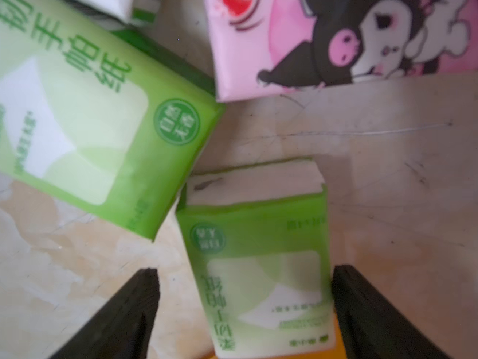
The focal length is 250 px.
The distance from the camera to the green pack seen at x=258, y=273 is 8.6 cm.
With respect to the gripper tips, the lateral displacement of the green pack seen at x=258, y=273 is 0.6 cm right.
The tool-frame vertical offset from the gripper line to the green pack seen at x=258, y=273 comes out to 1.3 cm up.
